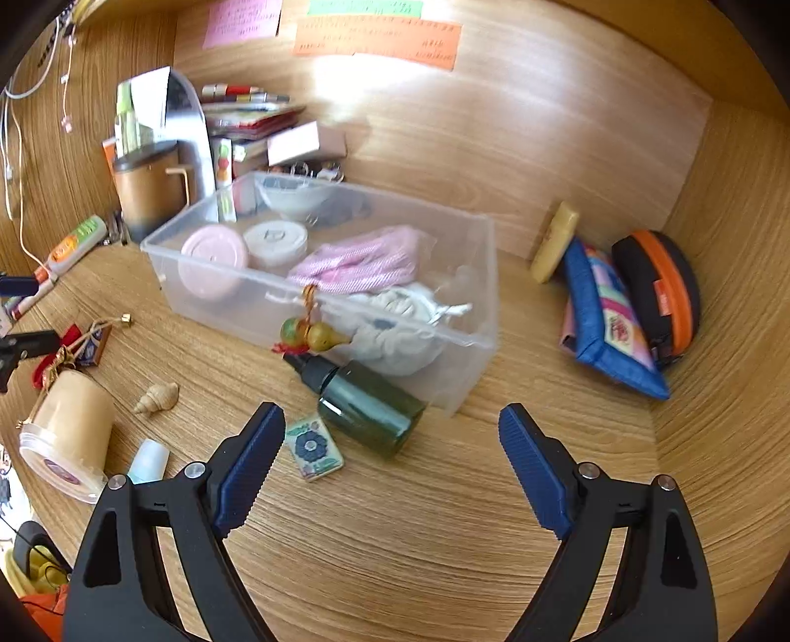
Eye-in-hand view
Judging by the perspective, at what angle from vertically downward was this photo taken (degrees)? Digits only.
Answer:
45
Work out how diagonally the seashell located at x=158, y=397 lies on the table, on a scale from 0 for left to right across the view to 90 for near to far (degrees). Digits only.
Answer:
53
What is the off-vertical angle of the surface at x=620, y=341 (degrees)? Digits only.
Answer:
65
